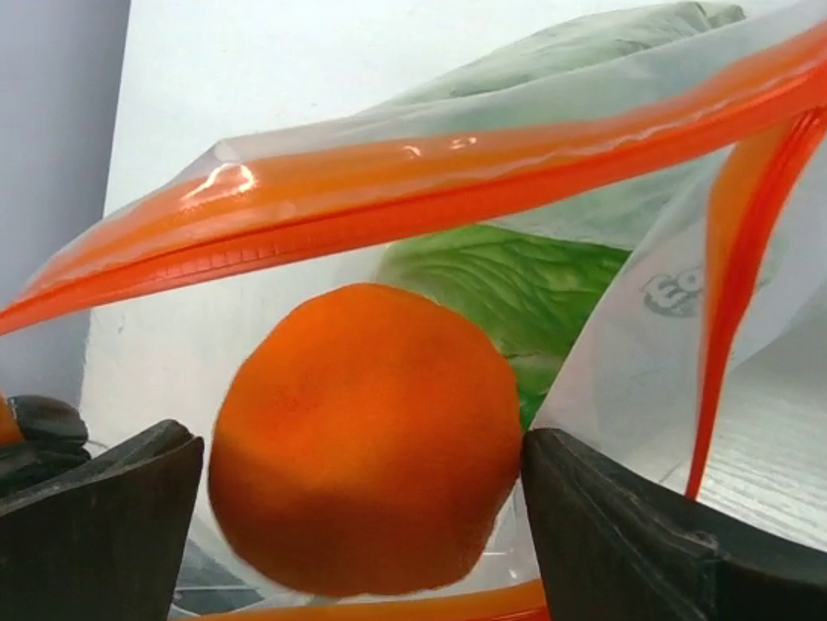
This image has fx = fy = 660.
- gripper lateral delta to the orange: 0.2 cm right
